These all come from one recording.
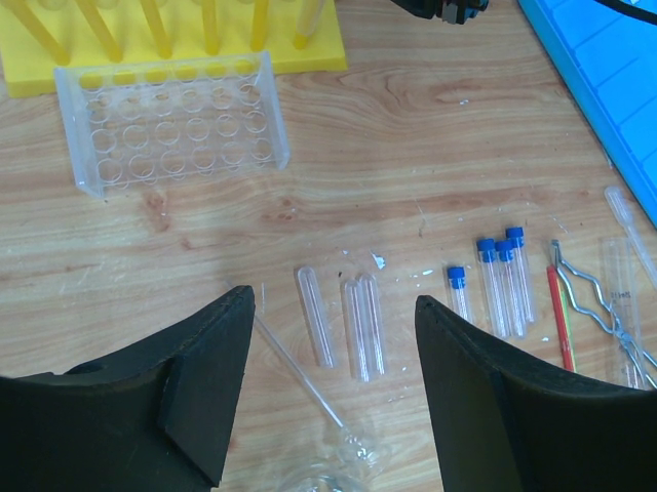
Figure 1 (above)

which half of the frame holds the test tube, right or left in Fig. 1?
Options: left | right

right

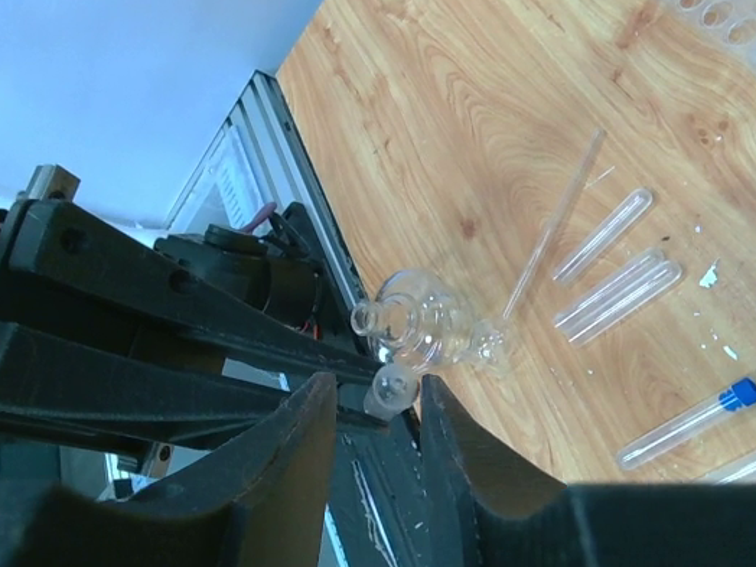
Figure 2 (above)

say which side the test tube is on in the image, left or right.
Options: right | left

right

